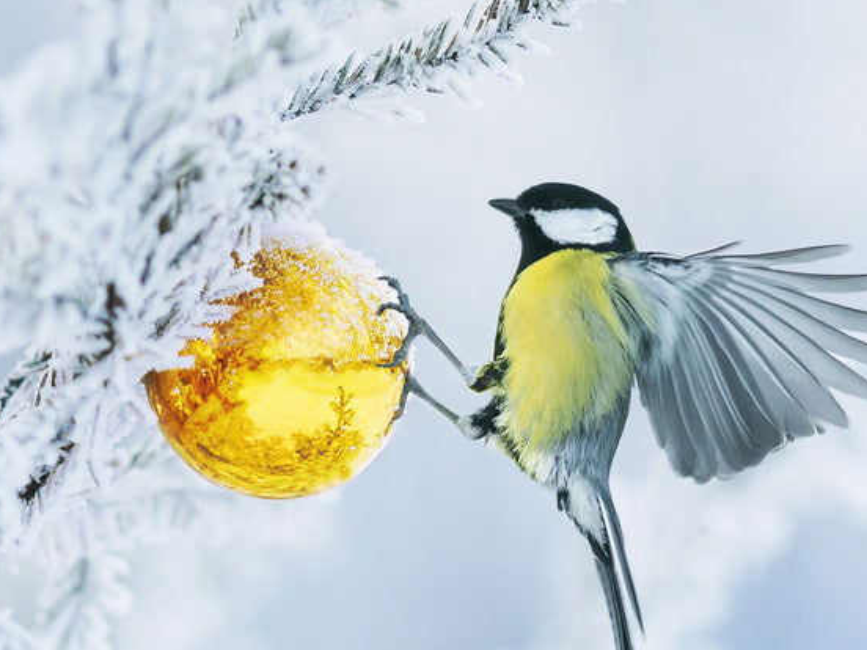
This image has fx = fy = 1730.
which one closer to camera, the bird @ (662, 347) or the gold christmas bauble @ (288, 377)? That's the gold christmas bauble.
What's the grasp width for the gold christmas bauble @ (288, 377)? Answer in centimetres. I'd estimate 6.0 cm.
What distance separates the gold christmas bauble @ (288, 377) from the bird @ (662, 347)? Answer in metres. ~0.129 m
